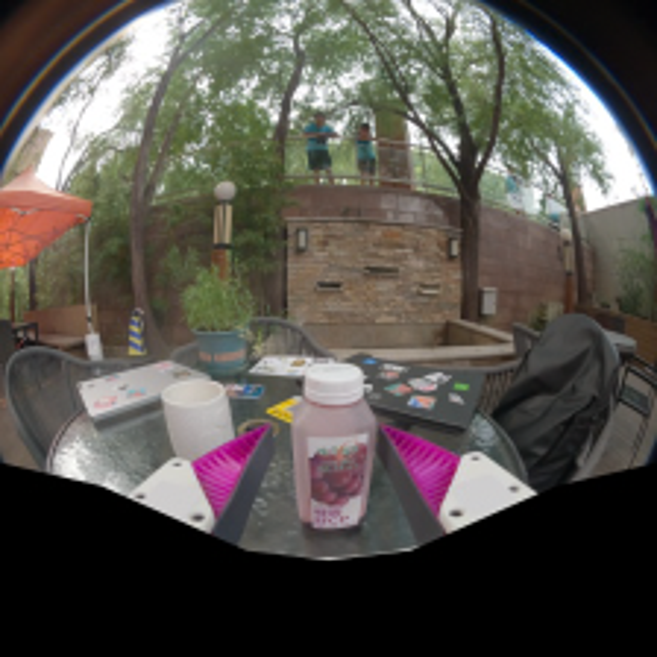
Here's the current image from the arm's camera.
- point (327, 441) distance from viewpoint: 0.17 m
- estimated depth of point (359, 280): 3.29 m
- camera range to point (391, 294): 3.36 m
